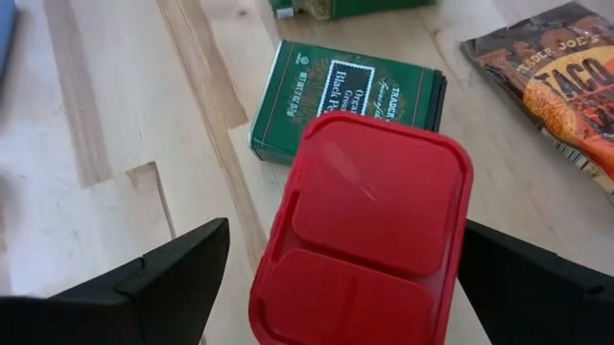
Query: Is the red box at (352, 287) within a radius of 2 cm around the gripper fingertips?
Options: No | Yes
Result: No
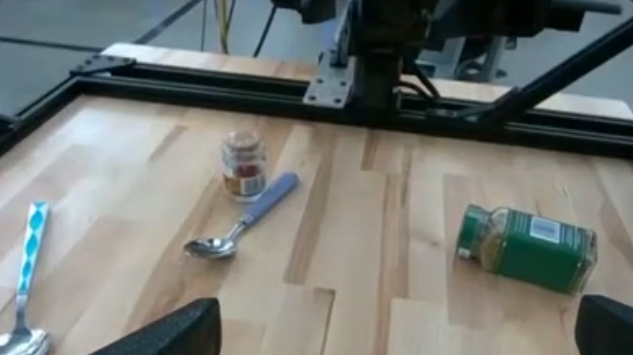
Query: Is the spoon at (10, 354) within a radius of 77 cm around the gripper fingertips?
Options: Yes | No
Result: Yes
